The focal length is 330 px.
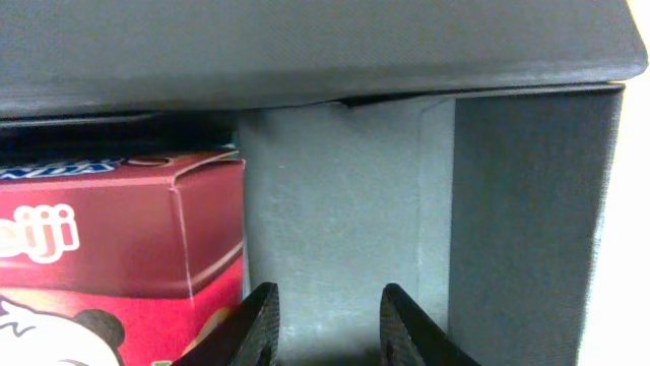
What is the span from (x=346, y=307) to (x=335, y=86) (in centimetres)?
13.6

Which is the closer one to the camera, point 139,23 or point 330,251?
point 139,23

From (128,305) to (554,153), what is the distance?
0.124 m

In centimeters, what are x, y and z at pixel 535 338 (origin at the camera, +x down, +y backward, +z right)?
(5.9, -12.4, 7.9)

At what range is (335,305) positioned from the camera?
174mm

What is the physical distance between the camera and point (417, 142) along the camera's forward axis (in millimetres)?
163

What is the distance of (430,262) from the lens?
180mm

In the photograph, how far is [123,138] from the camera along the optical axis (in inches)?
4.28

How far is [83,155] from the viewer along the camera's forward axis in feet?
0.313

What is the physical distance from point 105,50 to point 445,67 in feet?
0.230

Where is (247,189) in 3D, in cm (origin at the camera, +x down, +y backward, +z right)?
(0.3, -15.0, -3.7)

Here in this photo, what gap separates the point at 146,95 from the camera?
6.3 cm

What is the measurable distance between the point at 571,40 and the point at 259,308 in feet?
0.328

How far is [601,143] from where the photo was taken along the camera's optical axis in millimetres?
91

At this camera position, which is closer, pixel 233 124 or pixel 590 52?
pixel 590 52

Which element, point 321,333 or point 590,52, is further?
point 321,333

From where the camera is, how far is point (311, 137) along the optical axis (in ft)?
0.496

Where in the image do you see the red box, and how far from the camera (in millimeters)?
(112, 255), 59 millimeters
